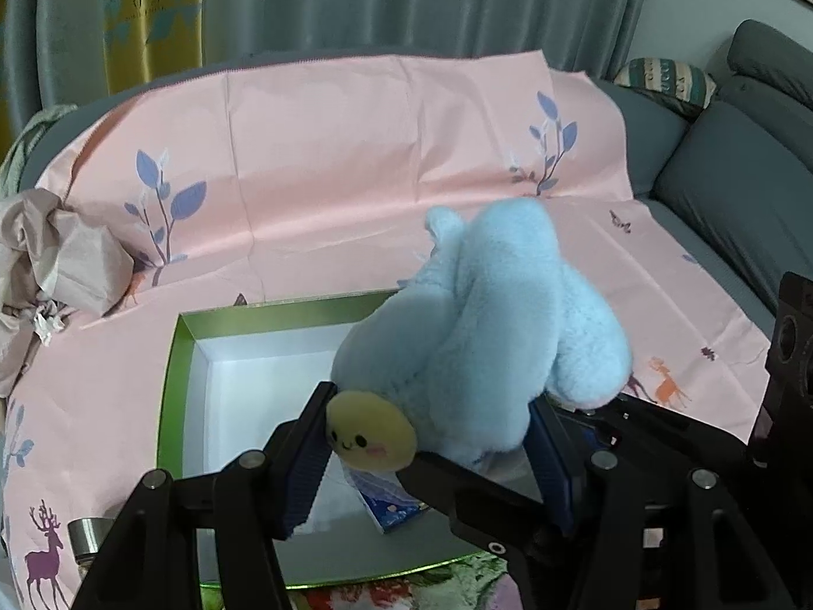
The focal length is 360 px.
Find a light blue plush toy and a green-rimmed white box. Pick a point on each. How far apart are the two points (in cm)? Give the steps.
Light blue plush toy: at (481, 338), depth: about 8.8 cm
Green-rimmed white box: at (201, 379), depth: about 25.2 cm
Difference in the image plane: about 21.8 cm
Depth difference = 25.2 - 8.8 = 16.4 cm
Straight-line distance = sqrt(difference in the image plane^2 + depth difference^2) = sqrt(21.8^2 + 16.4^2) = 27.3 cm
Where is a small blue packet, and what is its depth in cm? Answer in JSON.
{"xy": [393, 507], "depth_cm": 20.3}
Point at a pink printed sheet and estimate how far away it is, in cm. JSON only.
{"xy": [376, 151], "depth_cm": 44.4}
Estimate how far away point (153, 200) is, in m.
0.33
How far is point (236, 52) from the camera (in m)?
0.57
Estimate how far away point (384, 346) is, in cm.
9.5
